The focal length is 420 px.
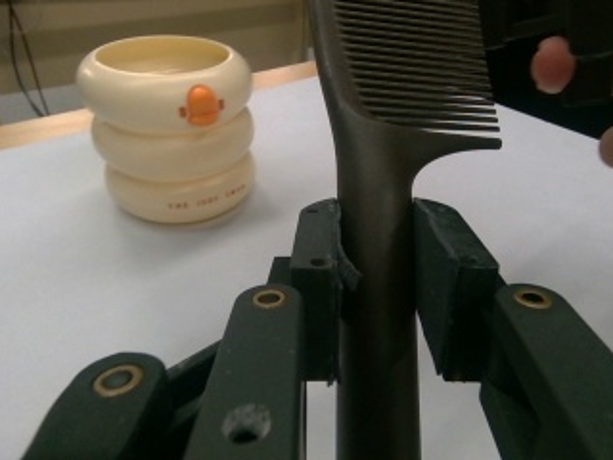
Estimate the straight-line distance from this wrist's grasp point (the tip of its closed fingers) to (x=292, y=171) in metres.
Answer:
0.24

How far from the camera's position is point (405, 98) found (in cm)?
9.5

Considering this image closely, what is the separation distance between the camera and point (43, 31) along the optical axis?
4.127 feet

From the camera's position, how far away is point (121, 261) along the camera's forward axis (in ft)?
0.85

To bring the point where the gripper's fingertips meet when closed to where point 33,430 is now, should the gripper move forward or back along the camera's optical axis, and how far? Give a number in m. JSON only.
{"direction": "forward", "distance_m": 0.068}

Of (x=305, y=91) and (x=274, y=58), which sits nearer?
(x=305, y=91)

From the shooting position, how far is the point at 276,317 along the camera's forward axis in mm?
65

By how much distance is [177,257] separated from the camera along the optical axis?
0.864 feet

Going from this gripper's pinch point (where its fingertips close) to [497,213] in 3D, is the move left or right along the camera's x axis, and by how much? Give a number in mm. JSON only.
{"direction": "right", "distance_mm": 130}

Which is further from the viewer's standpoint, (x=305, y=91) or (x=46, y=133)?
(x=305, y=91)

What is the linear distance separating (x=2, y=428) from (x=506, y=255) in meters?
0.28

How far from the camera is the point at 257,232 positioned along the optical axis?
0.933ft

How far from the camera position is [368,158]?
0.09m

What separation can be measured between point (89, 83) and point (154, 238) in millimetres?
98

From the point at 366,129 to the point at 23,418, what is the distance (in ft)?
0.63

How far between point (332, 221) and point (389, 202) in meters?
0.01

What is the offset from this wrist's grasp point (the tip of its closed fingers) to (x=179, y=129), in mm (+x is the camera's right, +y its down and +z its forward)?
(-89, -59, 129)

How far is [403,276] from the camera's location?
0.286 feet

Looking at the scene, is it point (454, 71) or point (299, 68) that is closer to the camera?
point (454, 71)

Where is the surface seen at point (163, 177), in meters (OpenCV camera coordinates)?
(-0.086, -0.032, 0.259)

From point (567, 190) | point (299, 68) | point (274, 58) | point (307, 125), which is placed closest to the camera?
point (567, 190)

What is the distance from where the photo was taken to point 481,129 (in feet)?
0.32

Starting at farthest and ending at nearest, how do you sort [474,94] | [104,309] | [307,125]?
[307,125] > [104,309] > [474,94]

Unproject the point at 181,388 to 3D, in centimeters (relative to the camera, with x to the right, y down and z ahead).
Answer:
(-2.0, 2.5, 6.8)

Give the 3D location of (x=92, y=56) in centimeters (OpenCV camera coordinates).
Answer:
(-12.5, -10.2, 25.1)

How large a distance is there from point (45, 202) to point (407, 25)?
29.1cm

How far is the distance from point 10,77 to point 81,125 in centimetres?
113.4
